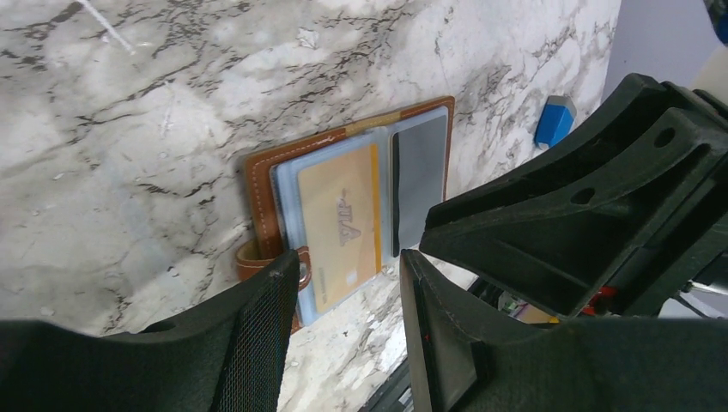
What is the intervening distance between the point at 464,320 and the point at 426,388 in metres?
0.025

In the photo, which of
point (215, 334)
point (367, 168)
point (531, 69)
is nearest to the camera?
point (215, 334)

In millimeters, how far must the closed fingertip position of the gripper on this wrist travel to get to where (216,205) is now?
61

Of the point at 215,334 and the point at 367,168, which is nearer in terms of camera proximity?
the point at 215,334

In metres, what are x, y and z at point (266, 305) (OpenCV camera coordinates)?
(-0.026, 0.025, 0.096)

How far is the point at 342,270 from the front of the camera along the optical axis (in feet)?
0.694

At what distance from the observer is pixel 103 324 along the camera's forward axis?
0.139 metres

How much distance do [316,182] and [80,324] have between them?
0.350 feet

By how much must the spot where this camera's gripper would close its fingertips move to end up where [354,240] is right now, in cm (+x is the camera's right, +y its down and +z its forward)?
(0.0, -0.2, 6.2)

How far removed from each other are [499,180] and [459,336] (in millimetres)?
143

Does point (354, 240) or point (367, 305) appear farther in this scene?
point (367, 305)

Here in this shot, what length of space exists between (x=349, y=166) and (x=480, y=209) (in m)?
0.071

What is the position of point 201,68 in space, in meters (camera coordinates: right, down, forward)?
(-0.061, -0.053, 0.136)

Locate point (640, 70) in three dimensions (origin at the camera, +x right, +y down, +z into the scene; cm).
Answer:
(38.3, -19.7, 51.7)

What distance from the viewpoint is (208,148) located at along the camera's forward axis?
14.7 cm

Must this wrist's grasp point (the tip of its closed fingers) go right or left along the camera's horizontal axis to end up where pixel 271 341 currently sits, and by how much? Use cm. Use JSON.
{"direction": "left", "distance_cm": 1.9}

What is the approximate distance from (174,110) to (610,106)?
0.605 ft

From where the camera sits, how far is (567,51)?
0.387 meters

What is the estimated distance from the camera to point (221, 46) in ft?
0.455

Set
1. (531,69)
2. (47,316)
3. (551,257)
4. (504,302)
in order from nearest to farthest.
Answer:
(47,316), (551,257), (531,69), (504,302)

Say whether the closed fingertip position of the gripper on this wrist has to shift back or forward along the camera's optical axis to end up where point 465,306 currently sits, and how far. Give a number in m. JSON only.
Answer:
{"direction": "back", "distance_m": 0.062}

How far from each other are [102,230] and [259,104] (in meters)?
0.076

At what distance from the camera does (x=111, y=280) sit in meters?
0.136

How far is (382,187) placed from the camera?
21.6 centimetres

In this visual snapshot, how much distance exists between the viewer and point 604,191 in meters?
0.143

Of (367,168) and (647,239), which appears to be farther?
(367,168)

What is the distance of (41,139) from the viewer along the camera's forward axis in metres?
0.110
